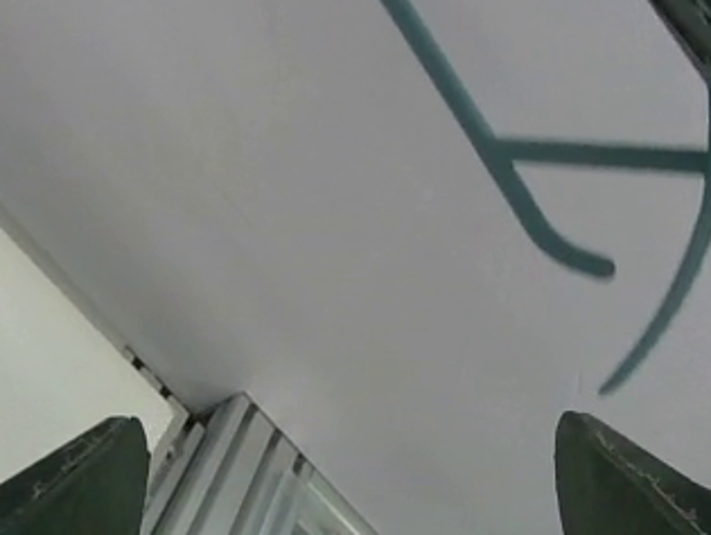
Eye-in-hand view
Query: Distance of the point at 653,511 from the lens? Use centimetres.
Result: 9.7 centimetres
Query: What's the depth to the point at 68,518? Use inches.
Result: 4.2 inches
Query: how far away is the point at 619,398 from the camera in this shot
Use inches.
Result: 24.3 inches
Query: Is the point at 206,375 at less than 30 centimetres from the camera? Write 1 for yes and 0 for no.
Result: 0
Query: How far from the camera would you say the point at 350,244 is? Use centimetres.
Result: 60.0 centimetres
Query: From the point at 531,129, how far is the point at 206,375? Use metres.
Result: 0.315 metres
